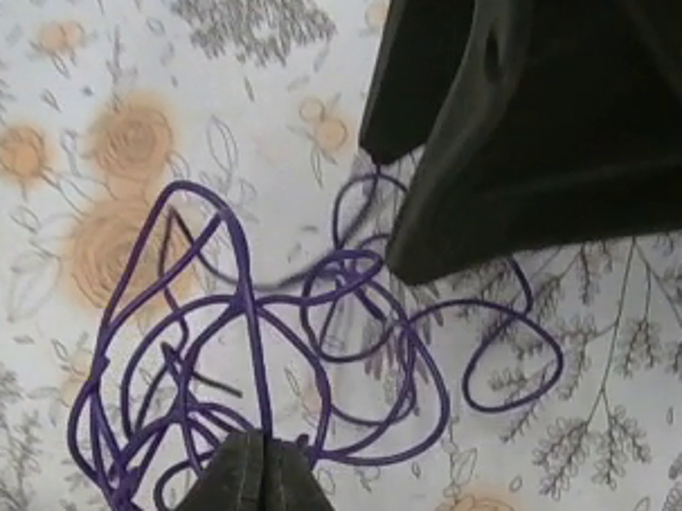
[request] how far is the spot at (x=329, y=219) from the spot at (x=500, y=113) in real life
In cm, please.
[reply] Around 13.5 cm
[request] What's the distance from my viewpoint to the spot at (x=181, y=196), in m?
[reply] Around 0.295 m
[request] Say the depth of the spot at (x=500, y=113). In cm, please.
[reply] Around 16.1 cm
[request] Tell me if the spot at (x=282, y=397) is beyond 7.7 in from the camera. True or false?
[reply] True
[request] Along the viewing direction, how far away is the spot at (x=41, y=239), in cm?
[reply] Around 29.1 cm
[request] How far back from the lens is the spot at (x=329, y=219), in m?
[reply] Around 0.291 m
